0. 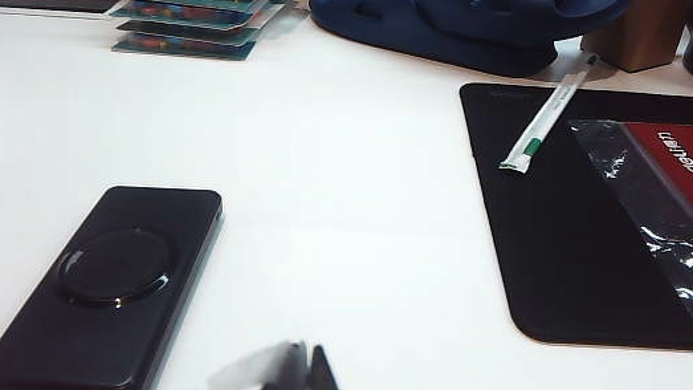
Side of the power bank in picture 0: left.
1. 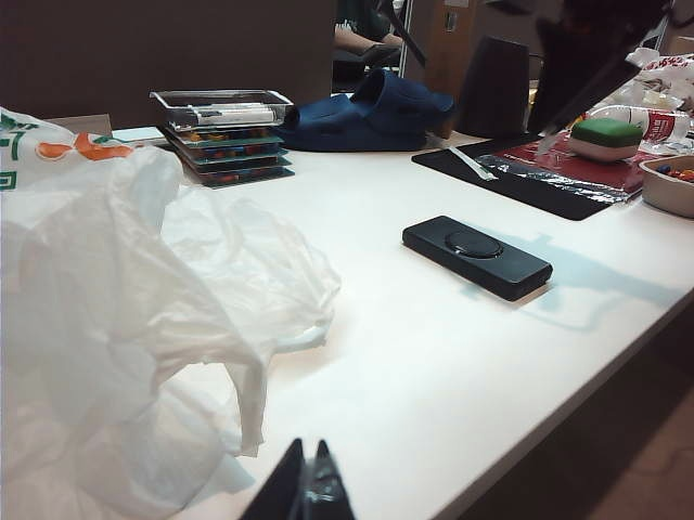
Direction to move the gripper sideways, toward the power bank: right.
